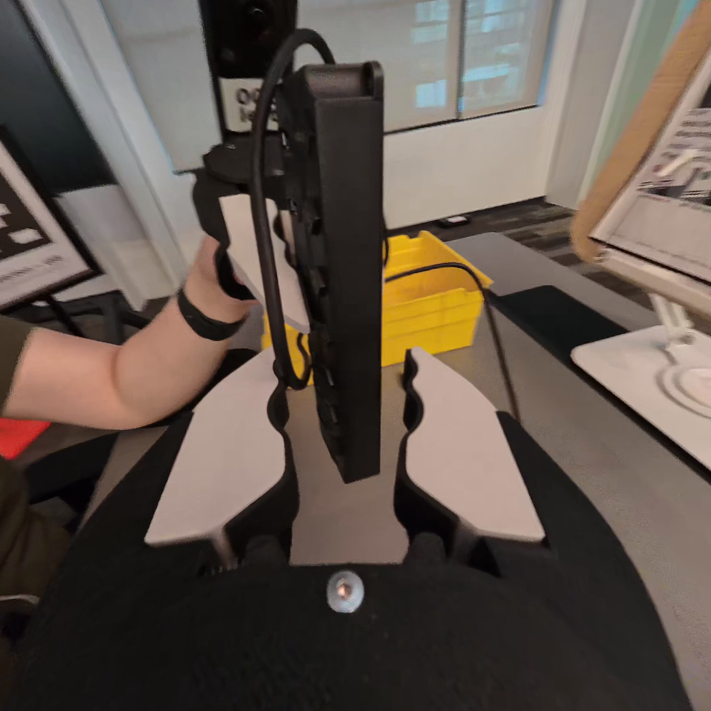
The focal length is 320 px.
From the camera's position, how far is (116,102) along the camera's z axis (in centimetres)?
208.6

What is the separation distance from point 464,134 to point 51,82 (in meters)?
2.664

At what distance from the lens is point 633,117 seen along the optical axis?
0.326 m

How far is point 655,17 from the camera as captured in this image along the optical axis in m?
2.317

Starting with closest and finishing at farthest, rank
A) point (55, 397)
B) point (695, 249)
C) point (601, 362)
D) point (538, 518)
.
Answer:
point (538, 518) < point (695, 249) < point (55, 397) < point (601, 362)

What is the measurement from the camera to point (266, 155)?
0.636ft

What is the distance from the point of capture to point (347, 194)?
0.102 m

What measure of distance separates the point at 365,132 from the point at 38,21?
114.04 inches

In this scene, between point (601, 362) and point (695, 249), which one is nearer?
point (695, 249)

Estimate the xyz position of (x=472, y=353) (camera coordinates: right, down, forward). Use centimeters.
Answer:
(16.1, -0.3, 45.3)

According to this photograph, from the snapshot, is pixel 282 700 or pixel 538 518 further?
pixel 538 518

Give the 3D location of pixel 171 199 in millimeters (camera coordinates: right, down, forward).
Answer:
(-1388, -1165, 2434)

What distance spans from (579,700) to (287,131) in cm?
14.8

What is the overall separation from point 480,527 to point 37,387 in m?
0.455

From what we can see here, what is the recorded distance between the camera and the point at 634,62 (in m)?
2.485

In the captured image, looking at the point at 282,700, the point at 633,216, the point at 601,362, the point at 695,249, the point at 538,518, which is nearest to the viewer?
the point at 282,700

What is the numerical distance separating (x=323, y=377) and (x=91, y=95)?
9.545ft

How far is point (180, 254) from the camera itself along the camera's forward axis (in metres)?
2.606

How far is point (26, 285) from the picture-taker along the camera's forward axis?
0.692 metres

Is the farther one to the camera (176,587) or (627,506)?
(627,506)

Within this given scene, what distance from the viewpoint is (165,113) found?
2218mm

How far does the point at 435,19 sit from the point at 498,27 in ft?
1.631

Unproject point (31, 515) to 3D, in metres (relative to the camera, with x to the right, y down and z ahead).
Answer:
(-0.393, 0.194, 0.376)
